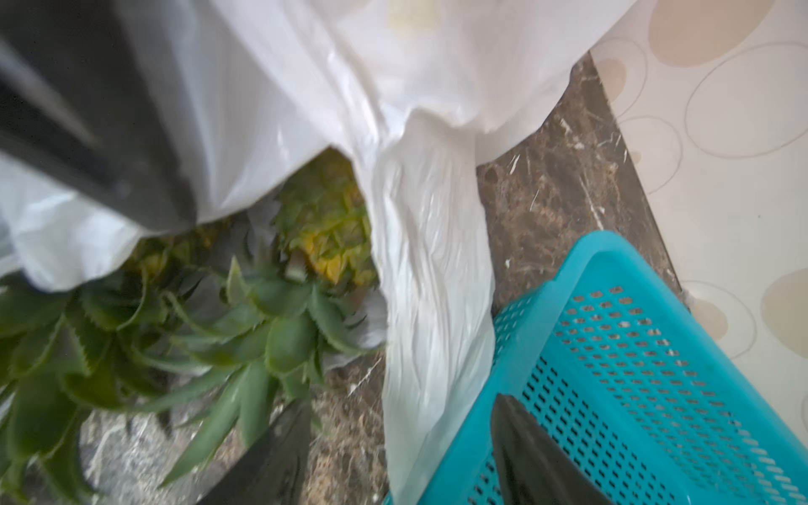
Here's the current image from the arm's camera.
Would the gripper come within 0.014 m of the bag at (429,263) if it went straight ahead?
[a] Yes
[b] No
[b] No
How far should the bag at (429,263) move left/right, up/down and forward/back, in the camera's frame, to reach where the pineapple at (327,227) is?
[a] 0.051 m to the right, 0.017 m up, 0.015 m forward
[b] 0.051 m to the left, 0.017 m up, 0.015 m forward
[b] 0.051 m to the left, 0.017 m up, 0.015 m forward
